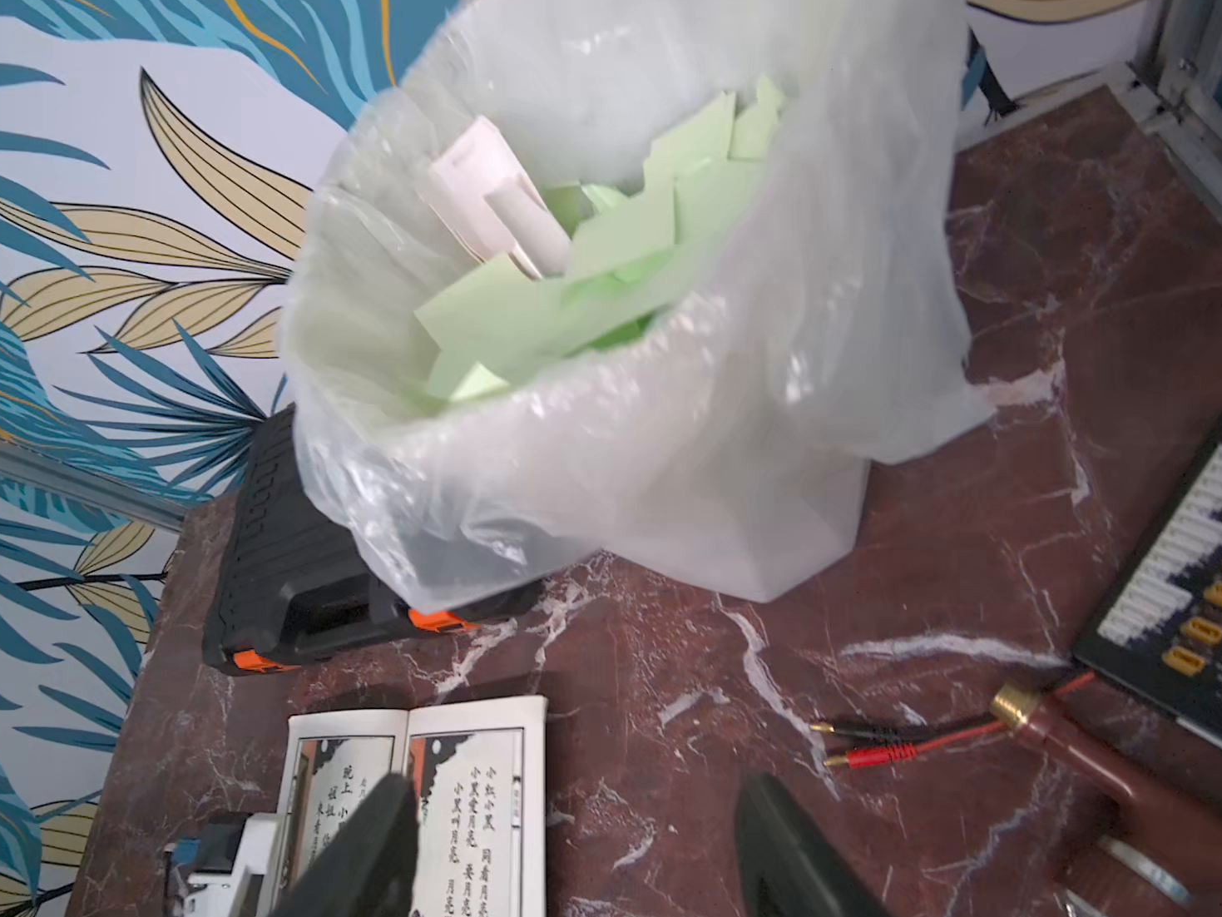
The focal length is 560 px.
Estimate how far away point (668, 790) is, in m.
0.357
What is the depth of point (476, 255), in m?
0.273
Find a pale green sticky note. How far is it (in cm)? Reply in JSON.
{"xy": [700, 141], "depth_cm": 26.4}
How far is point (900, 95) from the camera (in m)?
0.114
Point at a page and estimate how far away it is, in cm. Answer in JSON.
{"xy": [473, 765], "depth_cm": 43.4}
